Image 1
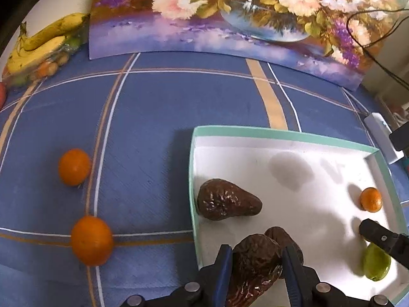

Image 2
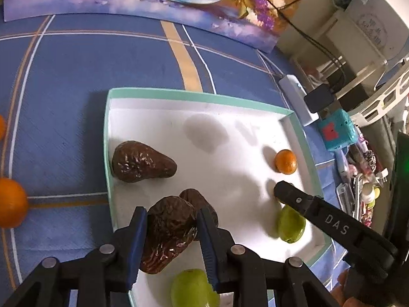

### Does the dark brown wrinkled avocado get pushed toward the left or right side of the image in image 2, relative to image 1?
Left.

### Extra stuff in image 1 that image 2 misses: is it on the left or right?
Left.

